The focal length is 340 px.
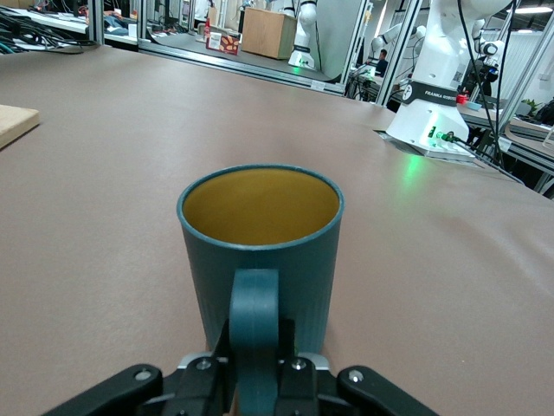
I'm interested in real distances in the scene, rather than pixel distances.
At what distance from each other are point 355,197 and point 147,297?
31.9cm

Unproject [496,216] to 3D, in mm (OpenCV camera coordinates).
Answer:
(337, 7, 518)

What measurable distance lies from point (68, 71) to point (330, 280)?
872 millimetres

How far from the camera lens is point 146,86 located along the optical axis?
819 millimetres

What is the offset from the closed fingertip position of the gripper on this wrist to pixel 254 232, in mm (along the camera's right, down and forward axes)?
(-5, -50, 38)

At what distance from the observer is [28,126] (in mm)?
419

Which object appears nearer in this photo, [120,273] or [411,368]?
[411,368]

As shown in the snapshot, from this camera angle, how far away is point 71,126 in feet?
1.542

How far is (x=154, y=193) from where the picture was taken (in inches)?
13.73

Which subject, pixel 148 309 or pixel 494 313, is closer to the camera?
pixel 148 309

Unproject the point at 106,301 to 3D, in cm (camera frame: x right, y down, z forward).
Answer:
(-11.1, 5.7, 21.2)

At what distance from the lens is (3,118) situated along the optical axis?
39.3 centimetres

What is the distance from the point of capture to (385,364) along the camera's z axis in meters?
0.215

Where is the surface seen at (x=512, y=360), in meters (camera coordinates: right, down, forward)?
(0.170, 0.109, 0.242)

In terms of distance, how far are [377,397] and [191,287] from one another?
0.168 metres

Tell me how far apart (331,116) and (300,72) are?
46.73 inches

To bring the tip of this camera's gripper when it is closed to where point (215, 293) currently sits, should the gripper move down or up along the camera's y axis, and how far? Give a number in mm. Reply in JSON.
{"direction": "up", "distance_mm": 26}

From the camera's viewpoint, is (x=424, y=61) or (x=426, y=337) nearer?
(x=426, y=337)

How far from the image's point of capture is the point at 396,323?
0.252 meters

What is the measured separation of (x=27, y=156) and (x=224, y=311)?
0.343 m

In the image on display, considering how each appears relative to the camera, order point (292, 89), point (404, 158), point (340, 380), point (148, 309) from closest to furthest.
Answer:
1. point (340, 380)
2. point (148, 309)
3. point (404, 158)
4. point (292, 89)

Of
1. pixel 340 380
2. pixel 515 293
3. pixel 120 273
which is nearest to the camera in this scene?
pixel 340 380

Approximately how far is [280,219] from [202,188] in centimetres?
5.0

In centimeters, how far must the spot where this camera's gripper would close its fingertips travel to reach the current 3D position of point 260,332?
4.9

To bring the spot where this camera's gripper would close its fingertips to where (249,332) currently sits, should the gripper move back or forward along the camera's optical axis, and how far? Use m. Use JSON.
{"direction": "back", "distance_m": 0.045}

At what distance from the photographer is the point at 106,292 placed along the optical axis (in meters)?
0.219

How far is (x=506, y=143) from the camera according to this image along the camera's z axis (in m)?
1.469
